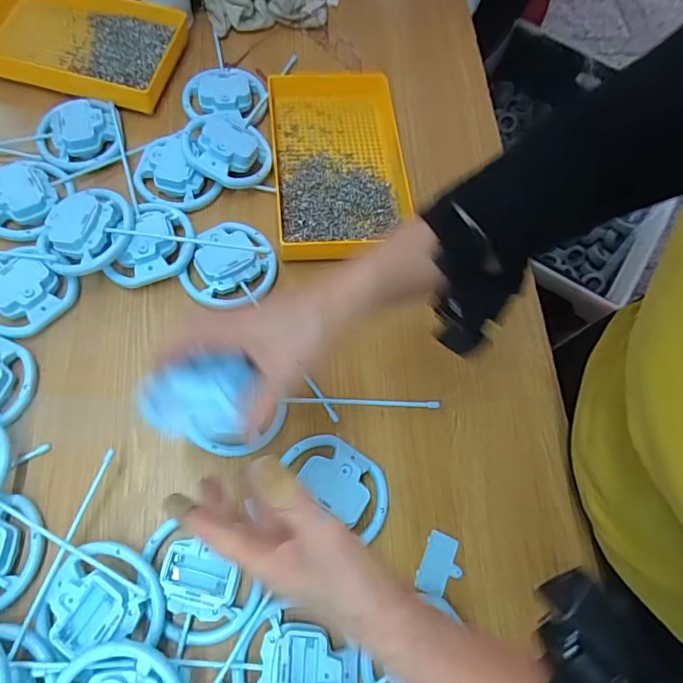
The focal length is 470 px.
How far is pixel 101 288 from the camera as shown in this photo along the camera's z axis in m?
0.48

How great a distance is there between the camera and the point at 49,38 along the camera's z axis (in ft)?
2.00

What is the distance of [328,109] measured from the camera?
0.64 m

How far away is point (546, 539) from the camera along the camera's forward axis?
45.7 centimetres

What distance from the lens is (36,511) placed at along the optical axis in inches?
14.79

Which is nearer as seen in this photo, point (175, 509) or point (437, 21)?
point (175, 509)

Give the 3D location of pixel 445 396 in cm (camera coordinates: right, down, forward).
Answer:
(9.9, 5.7, 49.8)

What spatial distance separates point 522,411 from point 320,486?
0.753 feet

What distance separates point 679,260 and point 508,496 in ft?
0.96

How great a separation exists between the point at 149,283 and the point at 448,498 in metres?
0.37

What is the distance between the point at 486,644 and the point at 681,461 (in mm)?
133

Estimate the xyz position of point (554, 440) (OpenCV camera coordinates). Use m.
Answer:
(0.206, 0.101, 0.505)

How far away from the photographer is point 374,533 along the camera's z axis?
421 millimetres

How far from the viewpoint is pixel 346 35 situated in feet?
2.23

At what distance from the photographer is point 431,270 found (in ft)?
1.10

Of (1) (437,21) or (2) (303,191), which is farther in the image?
(1) (437,21)

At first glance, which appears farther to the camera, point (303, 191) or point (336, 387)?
point (303, 191)

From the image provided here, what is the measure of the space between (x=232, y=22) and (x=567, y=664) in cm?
81.3

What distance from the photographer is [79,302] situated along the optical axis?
1.532 ft

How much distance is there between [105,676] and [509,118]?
1.55 m

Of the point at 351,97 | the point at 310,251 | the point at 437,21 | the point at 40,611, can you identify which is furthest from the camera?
the point at 437,21

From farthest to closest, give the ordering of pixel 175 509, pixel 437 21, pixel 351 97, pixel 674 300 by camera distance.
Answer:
1. pixel 437 21
2. pixel 351 97
3. pixel 175 509
4. pixel 674 300

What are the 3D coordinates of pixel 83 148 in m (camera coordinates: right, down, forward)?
(-0.315, -0.233, 0.540)
